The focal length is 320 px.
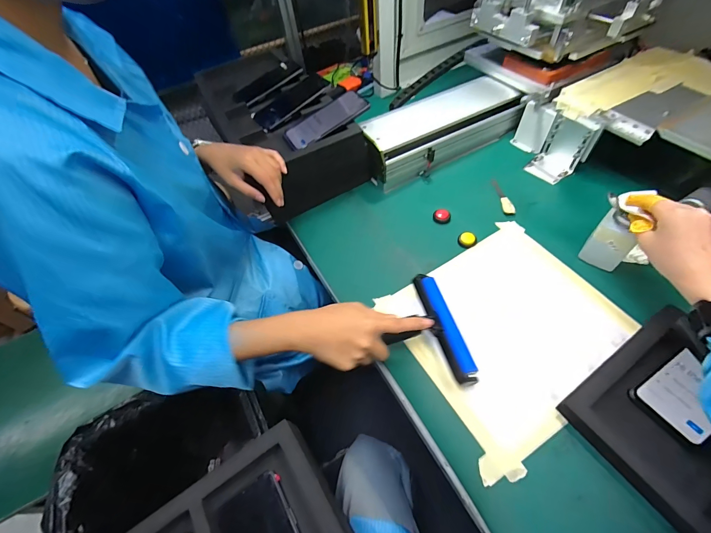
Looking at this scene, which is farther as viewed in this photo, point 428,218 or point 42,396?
point 42,396

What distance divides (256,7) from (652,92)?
140.5 cm

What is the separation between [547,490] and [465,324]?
0.700ft

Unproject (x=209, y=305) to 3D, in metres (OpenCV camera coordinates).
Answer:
(-0.205, 0.055, 0.451)

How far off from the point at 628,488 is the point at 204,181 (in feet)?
2.192

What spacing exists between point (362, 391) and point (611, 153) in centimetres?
85.5

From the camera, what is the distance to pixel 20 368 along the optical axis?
0.733 m

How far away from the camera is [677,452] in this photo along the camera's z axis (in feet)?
1.150

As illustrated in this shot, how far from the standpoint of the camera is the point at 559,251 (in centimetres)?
54.6

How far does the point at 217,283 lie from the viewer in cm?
55.4

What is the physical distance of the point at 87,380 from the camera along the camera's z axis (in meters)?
0.362

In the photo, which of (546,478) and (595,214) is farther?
(595,214)

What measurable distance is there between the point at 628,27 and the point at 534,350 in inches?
24.84

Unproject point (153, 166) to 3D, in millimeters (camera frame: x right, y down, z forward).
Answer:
(-263, -130, 418)

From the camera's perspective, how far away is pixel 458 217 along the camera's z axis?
600mm

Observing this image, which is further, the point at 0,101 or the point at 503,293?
the point at 503,293

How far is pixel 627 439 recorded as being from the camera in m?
0.356

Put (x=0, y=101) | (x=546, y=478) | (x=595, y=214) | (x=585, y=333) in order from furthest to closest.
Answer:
(x=595, y=214) > (x=585, y=333) > (x=546, y=478) > (x=0, y=101)

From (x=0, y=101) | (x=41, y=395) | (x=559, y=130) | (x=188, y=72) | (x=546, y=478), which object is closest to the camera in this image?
(x=0, y=101)

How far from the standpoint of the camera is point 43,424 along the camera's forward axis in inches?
28.09

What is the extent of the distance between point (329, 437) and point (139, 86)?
96.1 centimetres

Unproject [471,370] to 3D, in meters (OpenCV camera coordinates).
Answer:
(0.153, 0.137, 0.421)

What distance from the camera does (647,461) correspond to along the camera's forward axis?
0.344m
